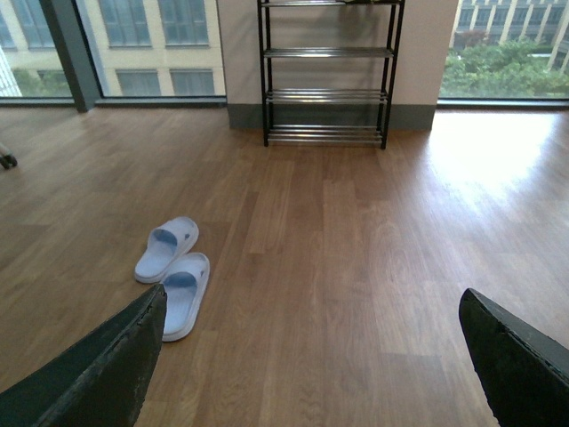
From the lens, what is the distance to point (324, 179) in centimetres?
123.8

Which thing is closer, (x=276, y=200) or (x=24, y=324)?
(x=24, y=324)

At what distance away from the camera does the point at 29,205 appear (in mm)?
1110

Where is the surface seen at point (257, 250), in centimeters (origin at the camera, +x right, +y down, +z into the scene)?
(-7.0, 8.3, 90.5)

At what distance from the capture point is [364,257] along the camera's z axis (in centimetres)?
87.1

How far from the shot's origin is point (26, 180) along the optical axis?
1.263m

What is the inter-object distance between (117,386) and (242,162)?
4.362ft

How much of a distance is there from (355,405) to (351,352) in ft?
0.320

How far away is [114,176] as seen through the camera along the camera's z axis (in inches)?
50.33

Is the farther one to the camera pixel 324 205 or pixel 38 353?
pixel 324 205

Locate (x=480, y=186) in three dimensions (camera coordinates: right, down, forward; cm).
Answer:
(65.1, -10.5, 117.0)

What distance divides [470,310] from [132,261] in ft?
2.941

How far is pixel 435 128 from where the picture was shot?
1.662 metres

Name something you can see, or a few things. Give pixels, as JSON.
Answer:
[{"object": "wall", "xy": [420, 44]}]

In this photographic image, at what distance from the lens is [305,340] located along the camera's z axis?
67.7 cm

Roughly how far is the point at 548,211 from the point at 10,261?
148.1 cm

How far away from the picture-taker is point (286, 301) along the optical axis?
75.9 centimetres

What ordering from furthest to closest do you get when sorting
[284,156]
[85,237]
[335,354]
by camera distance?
1. [284,156]
2. [85,237]
3. [335,354]
